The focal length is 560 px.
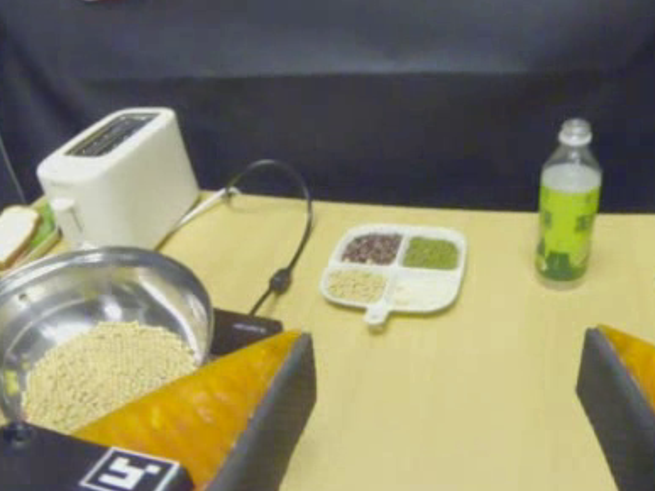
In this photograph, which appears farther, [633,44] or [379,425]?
[633,44]

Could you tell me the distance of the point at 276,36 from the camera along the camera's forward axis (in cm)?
74.0

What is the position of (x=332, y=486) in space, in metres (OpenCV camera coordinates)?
(-0.007, 0.233, 0.422)

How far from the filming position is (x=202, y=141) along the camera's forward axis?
2.903 feet

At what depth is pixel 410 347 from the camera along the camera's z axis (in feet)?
1.79

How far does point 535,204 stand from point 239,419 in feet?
2.54

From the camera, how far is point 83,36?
81.5 centimetres

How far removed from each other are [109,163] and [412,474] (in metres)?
0.51

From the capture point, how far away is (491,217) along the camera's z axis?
28.07 inches

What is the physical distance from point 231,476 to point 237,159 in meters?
0.83

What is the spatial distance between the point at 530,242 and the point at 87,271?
0.52 m

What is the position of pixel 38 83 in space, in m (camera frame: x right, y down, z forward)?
(-0.571, -0.305, 0.900)

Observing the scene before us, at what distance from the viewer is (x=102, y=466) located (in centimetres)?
8.4

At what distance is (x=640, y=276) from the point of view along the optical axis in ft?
1.84

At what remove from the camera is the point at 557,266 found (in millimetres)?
559

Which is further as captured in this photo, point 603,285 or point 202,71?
point 202,71

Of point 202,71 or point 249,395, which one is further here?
point 202,71
